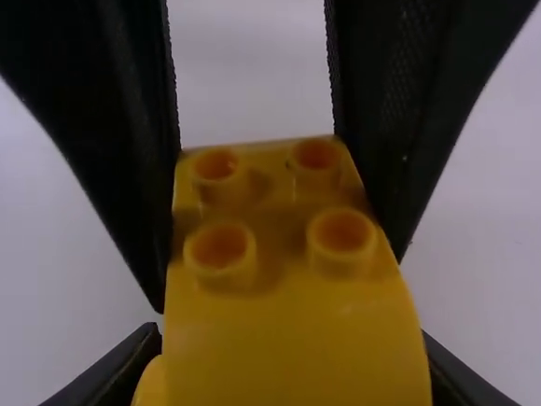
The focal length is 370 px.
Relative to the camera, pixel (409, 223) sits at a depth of 65 millimeters.
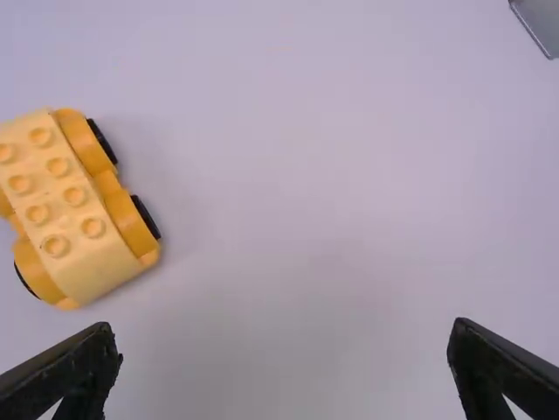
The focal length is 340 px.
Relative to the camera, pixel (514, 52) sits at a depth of 279 millimeters.
